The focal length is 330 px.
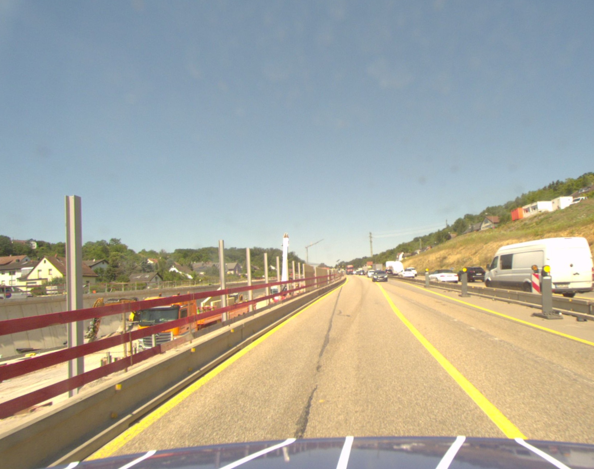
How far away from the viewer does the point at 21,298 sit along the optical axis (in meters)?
37.5

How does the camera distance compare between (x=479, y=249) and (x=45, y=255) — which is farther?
(x=45, y=255)

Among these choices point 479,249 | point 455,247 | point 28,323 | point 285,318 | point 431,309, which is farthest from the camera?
point 455,247

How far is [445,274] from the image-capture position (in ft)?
86.8

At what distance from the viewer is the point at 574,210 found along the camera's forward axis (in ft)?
169

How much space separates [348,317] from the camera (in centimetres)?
1132

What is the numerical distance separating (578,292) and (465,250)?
58.2 meters

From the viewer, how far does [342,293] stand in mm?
22796

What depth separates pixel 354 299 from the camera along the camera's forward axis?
17.5 meters

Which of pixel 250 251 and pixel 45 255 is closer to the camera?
pixel 250 251

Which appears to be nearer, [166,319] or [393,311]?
[393,311]

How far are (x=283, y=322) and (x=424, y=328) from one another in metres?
4.35

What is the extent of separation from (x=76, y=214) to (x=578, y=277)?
1609 centimetres

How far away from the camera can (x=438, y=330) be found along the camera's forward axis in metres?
7.74

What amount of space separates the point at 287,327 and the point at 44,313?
3340 centimetres

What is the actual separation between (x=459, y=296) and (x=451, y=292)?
11.1 feet

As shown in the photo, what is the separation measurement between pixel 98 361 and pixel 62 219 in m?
5.68

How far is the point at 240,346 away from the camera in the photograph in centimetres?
701

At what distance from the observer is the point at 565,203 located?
6214 cm

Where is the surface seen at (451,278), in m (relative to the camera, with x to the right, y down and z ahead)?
(13.40, 3.68, 26.15)

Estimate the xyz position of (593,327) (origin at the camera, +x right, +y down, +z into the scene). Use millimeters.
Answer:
(7349, 2250, 6840)

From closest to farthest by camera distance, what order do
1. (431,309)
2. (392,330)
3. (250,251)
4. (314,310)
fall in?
(392,330) → (431,309) → (314,310) → (250,251)

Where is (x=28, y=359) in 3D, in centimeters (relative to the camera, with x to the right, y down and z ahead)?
(-2092, 1015, 2927)
